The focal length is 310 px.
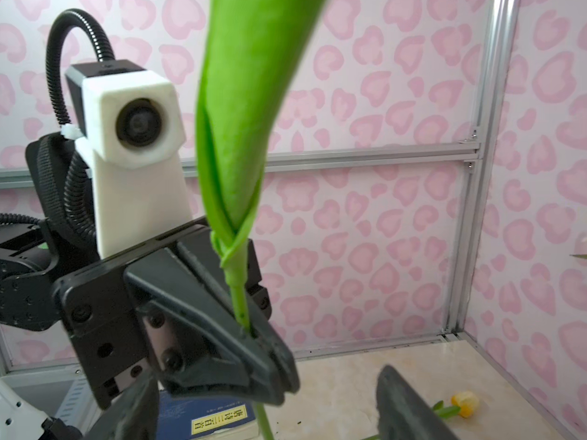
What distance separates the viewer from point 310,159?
594 millimetres

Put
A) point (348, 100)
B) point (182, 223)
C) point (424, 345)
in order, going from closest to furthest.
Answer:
point (182, 223) < point (348, 100) < point (424, 345)

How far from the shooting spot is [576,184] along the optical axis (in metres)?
0.528

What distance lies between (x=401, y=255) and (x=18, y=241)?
0.695 metres

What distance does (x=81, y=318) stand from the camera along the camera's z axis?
125mm

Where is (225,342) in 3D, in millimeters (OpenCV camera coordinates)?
(-24, 39, 108)

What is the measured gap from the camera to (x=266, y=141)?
6.2 cm

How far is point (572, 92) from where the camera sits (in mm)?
520

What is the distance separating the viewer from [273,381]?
0.099 m

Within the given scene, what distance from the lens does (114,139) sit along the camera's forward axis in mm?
117

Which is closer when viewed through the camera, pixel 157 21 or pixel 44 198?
pixel 44 198

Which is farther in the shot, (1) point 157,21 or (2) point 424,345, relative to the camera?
(2) point 424,345

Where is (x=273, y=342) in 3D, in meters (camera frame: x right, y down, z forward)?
(-0.007, 0.038, 0.105)

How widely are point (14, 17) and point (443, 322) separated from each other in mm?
1053

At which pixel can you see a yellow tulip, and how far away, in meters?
(466, 402), 0.561 meters

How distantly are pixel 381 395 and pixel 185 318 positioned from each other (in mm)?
72

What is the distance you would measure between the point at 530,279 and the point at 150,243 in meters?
0.692

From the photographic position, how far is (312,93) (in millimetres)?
595
